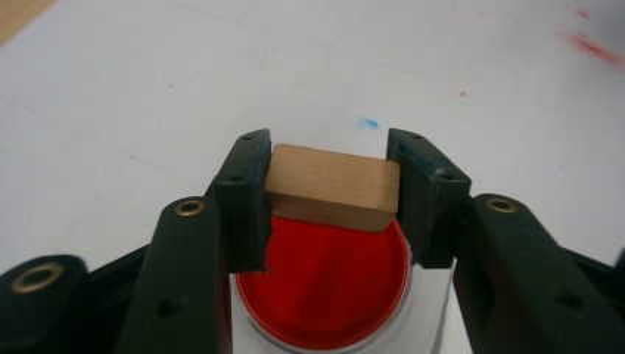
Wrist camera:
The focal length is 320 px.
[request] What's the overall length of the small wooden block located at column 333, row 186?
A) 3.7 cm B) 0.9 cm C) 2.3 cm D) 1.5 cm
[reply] A) 3.7 cm
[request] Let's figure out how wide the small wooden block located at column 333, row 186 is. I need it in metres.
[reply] 0.021 m
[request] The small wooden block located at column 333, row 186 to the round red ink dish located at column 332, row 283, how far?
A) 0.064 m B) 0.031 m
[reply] A) 0.064 m
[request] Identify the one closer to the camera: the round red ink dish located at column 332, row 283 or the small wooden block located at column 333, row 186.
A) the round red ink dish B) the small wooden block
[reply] B) the small wooden block
